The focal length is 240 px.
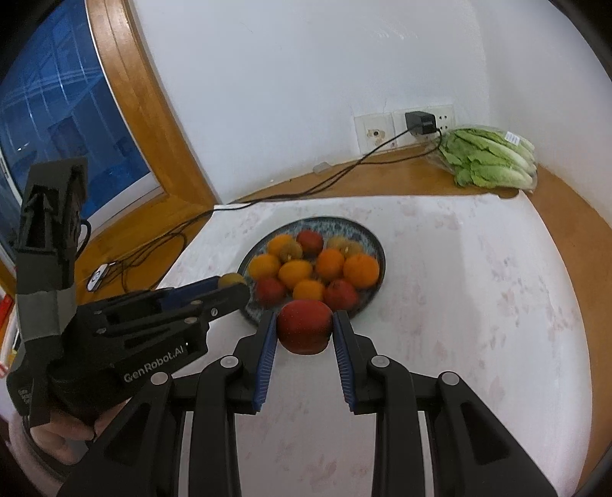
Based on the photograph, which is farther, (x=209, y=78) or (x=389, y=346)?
(x=209, y=78)

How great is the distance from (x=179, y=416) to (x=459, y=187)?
43.2 centimetres

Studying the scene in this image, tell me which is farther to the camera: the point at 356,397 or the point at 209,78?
the point at 209,78

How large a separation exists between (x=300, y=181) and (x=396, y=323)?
35.8cm

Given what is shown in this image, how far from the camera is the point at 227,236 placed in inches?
15.13

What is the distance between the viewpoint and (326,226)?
31.2 centimetres

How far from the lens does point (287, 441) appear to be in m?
0.15

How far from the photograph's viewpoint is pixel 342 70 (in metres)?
0.35

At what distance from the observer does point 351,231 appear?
0.29m

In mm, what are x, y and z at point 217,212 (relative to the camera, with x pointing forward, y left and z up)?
(461, 187, 94)

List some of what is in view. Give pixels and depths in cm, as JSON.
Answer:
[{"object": "red apple", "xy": [305, 325], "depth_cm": 11.2}]

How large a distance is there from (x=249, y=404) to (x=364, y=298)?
0.17 meters

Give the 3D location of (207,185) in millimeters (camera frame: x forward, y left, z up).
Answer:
(455, 212, 154)

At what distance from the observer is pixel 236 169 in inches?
17.80

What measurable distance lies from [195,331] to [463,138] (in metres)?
0.47

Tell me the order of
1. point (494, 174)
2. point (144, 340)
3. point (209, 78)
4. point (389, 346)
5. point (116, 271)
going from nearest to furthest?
point (144, 340), point (389, 346), point (494, 174), point (209, 78), point (116, 271)

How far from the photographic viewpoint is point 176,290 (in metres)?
0.15

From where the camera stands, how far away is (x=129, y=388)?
0.07 metres
